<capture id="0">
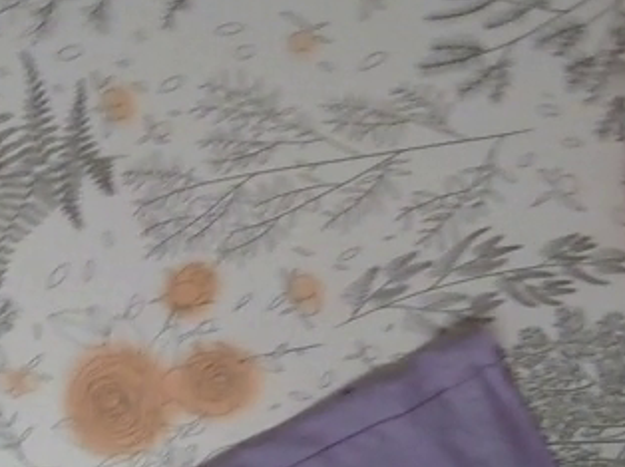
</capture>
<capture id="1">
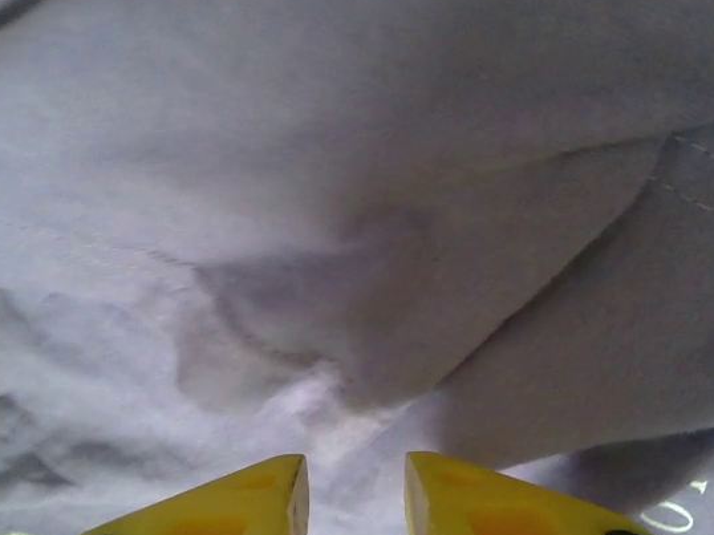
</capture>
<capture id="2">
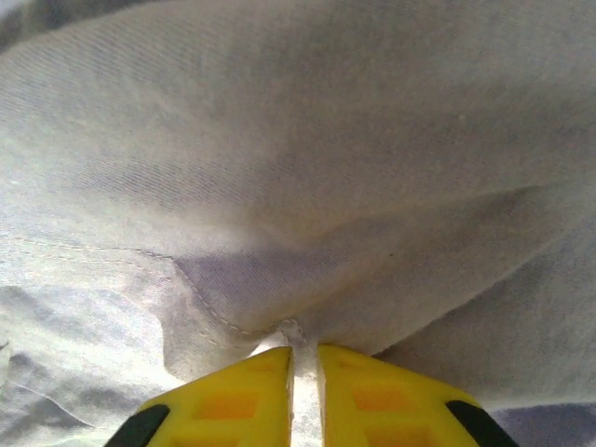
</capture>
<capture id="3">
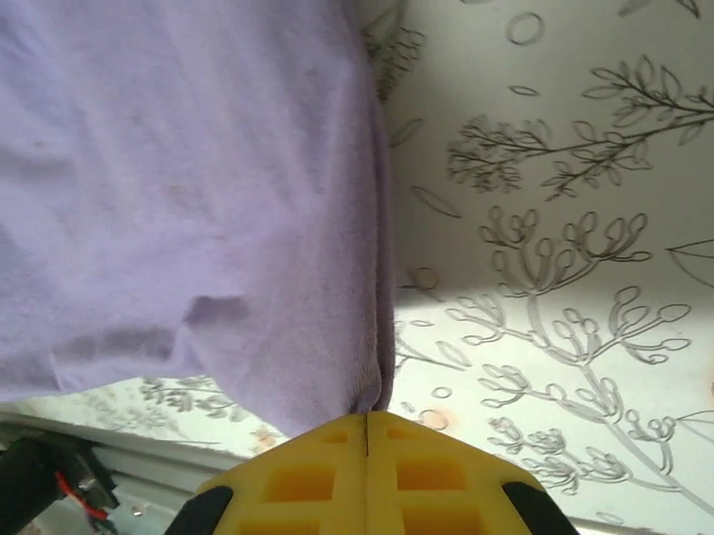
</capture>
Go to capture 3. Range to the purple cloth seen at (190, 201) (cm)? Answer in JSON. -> {"answer_cm": 15.0}
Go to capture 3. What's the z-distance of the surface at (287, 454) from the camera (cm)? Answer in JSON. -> {"answer_cm": 7.2}
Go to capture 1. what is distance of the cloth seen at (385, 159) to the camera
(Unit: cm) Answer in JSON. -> {"answer_cm": 9.4}
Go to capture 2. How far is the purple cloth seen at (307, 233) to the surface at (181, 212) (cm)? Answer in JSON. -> {"answer_cm": 2.9}
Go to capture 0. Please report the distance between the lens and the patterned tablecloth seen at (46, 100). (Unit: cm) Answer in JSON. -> {"answer_cm": 31.3}
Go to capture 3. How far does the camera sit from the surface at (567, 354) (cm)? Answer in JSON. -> {"answer_cm": 11.3}
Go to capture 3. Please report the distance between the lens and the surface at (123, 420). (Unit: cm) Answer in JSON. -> {"answer_cm": 28.7}
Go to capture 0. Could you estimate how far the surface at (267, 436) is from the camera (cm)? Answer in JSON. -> {"answer_cm": 30.8}
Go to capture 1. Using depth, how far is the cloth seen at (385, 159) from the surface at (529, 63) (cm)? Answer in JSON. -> {"answer_cm": 2.8}
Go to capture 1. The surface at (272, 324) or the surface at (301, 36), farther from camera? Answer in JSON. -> {"answer": "surface at (272, 324)"}
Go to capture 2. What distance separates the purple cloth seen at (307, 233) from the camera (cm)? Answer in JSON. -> {"answer_cm": 8.0}
